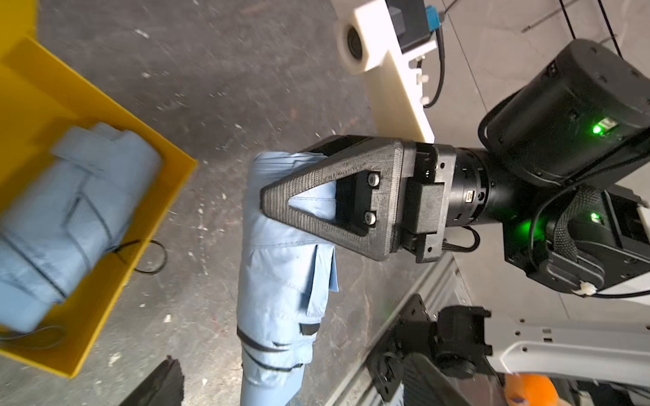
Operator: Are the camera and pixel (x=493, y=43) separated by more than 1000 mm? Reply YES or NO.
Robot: NO
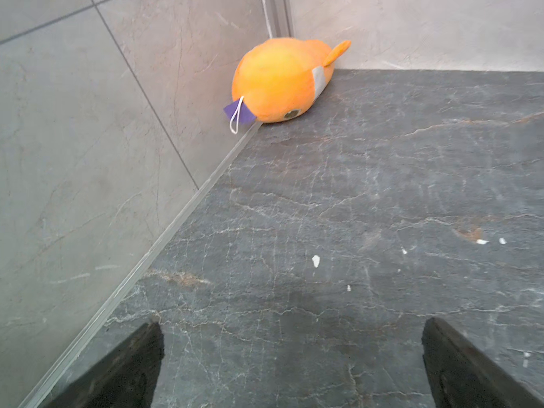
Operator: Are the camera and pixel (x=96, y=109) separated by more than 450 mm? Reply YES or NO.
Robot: NO
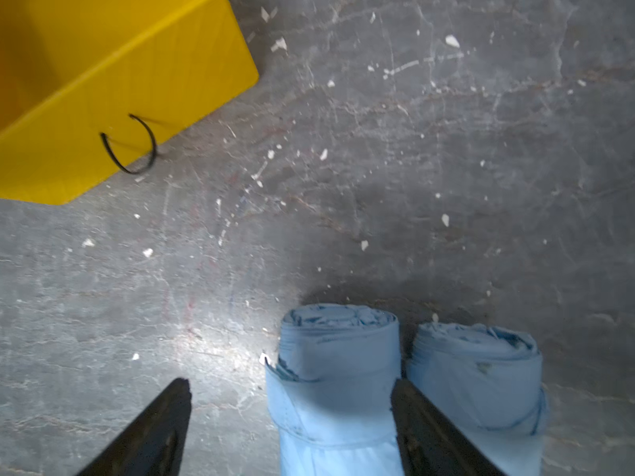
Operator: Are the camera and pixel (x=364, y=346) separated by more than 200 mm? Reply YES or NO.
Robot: NO
